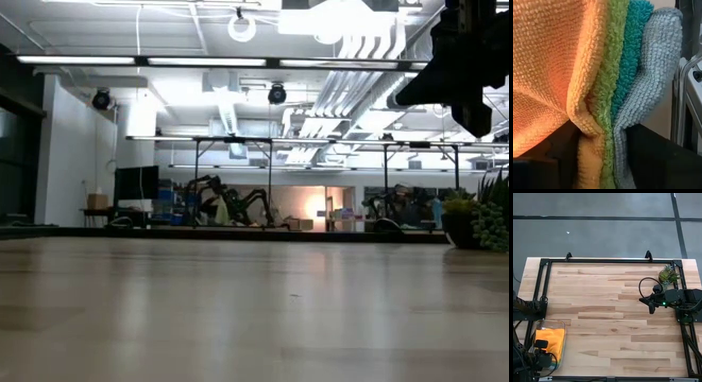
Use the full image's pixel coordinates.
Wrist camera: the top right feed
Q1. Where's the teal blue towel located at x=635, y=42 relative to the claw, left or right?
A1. right

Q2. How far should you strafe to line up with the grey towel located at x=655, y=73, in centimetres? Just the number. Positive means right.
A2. 2

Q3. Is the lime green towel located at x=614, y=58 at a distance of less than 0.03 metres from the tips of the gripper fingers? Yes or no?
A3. no

